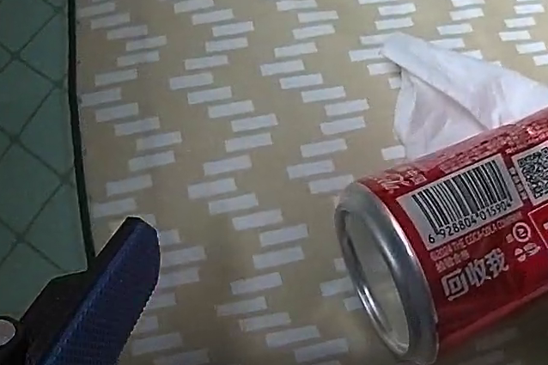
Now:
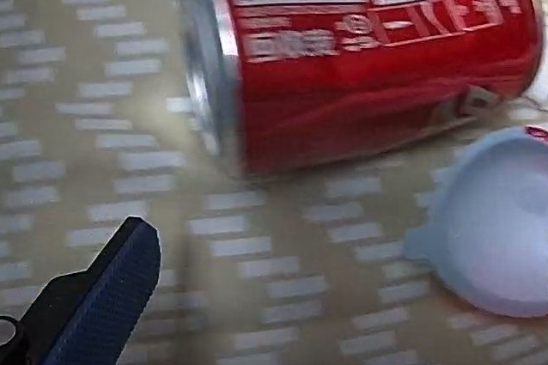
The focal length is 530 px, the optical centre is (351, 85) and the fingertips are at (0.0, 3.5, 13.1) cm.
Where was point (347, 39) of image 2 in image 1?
[516, 251]
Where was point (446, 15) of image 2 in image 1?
out of view
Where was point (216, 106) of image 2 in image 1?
[397, 316]
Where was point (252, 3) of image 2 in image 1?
[439, 244]
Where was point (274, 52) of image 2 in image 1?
[463, 286]
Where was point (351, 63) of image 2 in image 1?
[521, 271]
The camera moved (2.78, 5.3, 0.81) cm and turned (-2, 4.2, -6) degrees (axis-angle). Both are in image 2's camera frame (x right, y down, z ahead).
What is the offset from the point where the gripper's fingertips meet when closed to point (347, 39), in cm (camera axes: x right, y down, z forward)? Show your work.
Same point in image 1: (516, 251)
Lens distortion: large, but it mostly cancels out here
Corrected for the turn = (516, 251) rotated by (2, -4.2, 6) degrees = (456, 242)
Parallax in y = 242 − 39 = 203 px
Pixels from centre = 242 − 85 = 157 px
Depth = (focal length × move down − pixels from centre × move ahead) ÷ parallax = (530 × 5.3 − 157 × 0.81) ÷ 203 = (2809 − 127.17) ÷ 203 = 2681.83 ÷ 203 = 13.2 cm
Right of the camera = (x − centre x) × depth ÷ focal length = (347 − 351) × 13.2 ÷ 530 = -0.1 cm
Down from the camera = (y − centre y) × depth ÷ focal length = (39 − 85) × 13.2 ÷ 530 = -1.1 cm
Offset = (right, down, depth) − fingertips = (-0.1, -1.1, 13.2) − (0.0, 3.5, 13.1) = (-0.1, -4.6, 0.1) cm
Between the fingers? no
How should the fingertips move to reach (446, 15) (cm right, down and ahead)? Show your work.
Same point in image 1: out of view, so can't triangulate
Depth by eye ≈ 13.5 cm
Right of the camera = (x − centre x) × depth ÷ focal length = (446 − 351) × 13.5 ÷ 530 = 2.4 cm
Down from the camera = (y − centre y) × depth ÷ focal length = (15 − 85) × 13.5 ÷ 530 = -1.8 cm
Offset = (right, down, depth) − fingertips = (2.4, -1.8, 13.5) − (0.0, 3.5, 13.1) = (2.4, -5.3, 0.4) cm
Between the fingers? no
